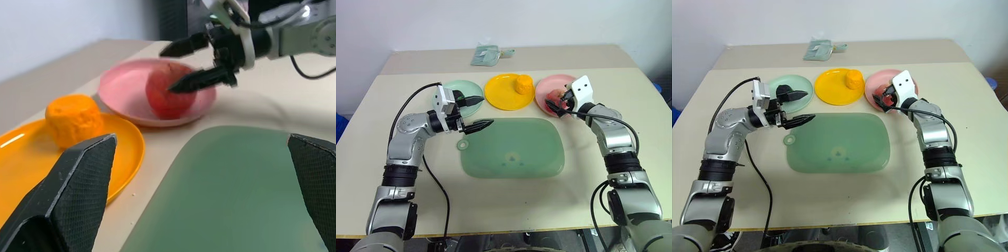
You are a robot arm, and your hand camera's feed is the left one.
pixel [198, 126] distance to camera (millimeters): 348
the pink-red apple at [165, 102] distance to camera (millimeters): 340
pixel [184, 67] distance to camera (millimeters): 343
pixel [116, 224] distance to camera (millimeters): 220
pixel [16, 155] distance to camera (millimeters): 303
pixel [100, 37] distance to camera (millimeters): 823
